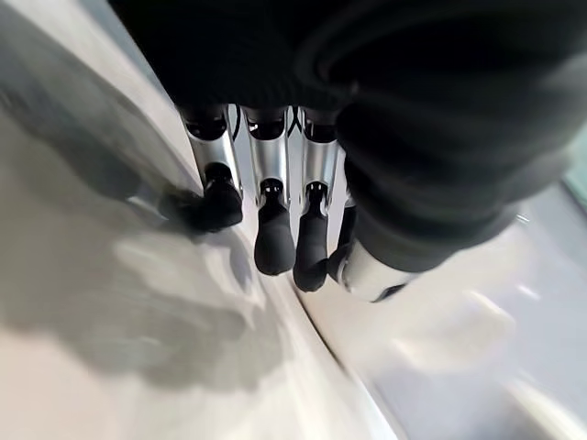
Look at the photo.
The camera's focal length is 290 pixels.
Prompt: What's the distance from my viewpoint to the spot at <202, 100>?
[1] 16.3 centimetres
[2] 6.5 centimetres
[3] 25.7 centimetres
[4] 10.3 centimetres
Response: [2]

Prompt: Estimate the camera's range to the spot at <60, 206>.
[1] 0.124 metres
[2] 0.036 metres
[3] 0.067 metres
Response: [3]

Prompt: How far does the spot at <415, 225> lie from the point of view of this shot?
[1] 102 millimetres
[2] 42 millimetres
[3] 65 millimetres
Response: [3]

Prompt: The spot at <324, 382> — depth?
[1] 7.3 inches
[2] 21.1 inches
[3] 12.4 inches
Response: [1]

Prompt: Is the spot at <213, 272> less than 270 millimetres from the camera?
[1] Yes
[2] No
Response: [1]

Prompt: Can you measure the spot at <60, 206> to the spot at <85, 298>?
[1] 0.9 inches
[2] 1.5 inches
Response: [1]

